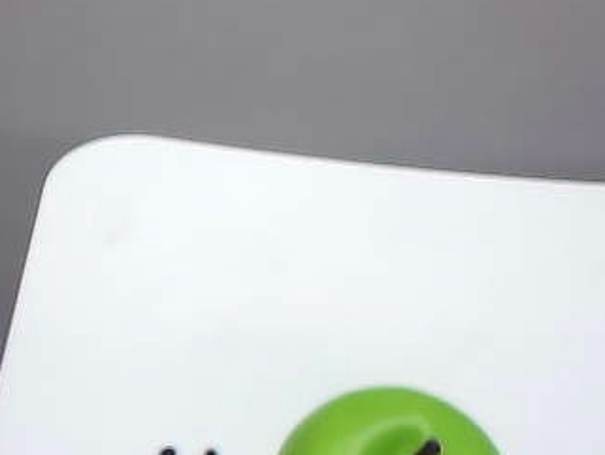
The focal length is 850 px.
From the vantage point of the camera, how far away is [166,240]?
43.0 centimetres

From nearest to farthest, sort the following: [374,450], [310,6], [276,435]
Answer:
1. [374,450]
2. [276,435]
3. [310,6]

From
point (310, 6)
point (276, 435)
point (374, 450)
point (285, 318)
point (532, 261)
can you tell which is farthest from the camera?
point (310, 6)

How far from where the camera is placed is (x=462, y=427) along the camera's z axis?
0.949 feet

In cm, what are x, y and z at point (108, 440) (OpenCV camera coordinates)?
(-7.6, 8.2, 34.2)

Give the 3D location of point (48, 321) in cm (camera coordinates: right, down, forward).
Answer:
(-11.3, 4.2, 38.2)

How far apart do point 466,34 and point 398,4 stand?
0.078 metres

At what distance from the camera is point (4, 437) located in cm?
33.8

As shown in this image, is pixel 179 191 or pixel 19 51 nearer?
pixel 179 191

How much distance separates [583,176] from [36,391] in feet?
2.438

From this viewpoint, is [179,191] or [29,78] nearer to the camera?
[179,191]

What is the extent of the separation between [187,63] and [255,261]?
461 mm

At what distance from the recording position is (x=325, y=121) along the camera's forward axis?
0.895 metres

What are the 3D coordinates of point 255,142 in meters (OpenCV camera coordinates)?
(-0.050, -0.091, 0.908)

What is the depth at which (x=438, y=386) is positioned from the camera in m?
0.383

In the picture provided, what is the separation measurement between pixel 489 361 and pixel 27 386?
0.659 feet

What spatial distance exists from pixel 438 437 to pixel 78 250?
8.28 inches

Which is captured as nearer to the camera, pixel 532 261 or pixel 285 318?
pixel 285 318

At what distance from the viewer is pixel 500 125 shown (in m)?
0.910

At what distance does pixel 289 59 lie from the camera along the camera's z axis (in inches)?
33.23

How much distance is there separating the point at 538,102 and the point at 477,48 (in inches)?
3.81

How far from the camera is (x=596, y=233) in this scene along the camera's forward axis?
47.4 centimetres

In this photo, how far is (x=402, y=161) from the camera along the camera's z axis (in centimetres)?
93.3
